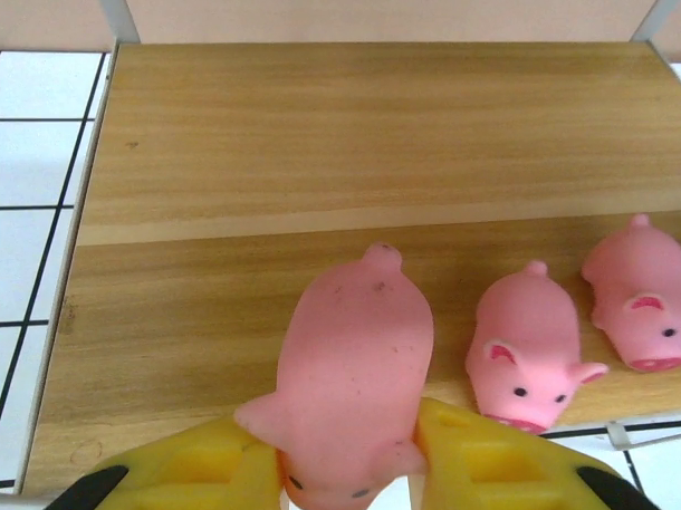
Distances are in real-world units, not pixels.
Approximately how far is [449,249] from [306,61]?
122mm

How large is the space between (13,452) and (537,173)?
12.90 inches

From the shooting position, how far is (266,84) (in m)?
0.21

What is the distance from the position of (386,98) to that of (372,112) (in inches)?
0.49

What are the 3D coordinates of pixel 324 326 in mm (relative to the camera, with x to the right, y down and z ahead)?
(-3, 13, 79)

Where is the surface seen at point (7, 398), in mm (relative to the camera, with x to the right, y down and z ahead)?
(-210, 91, 276)

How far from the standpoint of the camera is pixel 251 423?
0.255ft

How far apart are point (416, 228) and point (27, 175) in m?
0.35

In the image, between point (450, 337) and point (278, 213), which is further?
point (278, 213)

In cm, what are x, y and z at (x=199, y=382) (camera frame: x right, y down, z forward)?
(-4.3, 3.9, 13.4)

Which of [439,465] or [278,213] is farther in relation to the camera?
[278,213]

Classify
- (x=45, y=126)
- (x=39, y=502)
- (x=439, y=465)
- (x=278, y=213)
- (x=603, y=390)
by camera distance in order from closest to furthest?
(x=439, y=465)
(x=39, y=502)
(x=603, y=390)
(x=278, y=213)
(x=45, y=126)

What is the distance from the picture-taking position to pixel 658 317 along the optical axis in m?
0.13

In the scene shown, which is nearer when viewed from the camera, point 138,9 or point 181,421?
point 181,421

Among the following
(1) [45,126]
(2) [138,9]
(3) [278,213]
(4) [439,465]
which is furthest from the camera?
(2) [138,9]

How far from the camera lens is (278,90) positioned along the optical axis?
0.21 meters

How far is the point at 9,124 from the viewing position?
0.39m

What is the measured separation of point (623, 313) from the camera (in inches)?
5.42

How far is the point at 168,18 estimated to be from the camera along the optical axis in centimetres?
43.4

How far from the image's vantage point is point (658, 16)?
9.53 inches

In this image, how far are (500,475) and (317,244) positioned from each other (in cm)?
10.6

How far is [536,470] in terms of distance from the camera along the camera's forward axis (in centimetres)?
6.4
